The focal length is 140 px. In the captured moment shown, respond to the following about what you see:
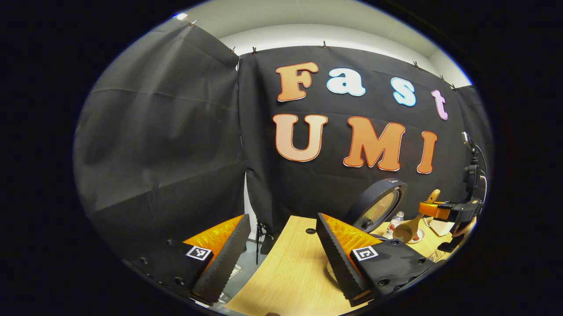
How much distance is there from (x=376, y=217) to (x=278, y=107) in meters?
0.838

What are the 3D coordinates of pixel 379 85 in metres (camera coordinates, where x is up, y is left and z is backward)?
(0.519, -0.600, -0.587)

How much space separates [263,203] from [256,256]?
2.470 ft

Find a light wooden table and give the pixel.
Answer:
(290, 272)

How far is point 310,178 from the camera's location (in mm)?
834

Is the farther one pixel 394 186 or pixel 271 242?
pixel 271 242

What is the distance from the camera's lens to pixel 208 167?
623 mm

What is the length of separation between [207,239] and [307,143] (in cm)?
77.0

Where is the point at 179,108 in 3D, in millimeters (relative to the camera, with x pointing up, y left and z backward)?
(251, 436, -447)

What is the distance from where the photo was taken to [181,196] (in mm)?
458

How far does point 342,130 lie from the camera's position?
2.320 feet

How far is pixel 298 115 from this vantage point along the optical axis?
0.792 meters

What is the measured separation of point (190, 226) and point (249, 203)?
57.8 cm

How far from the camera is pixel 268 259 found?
1.437 feet

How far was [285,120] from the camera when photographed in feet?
2.720

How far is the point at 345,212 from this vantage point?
773 millimetres

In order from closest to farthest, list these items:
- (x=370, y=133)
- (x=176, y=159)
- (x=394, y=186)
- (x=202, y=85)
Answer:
(x=394, y=186) < (x=176, y=159) < (x=202, y=85) < (x=370, y=133)

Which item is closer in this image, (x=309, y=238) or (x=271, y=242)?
(x=309, y=238)
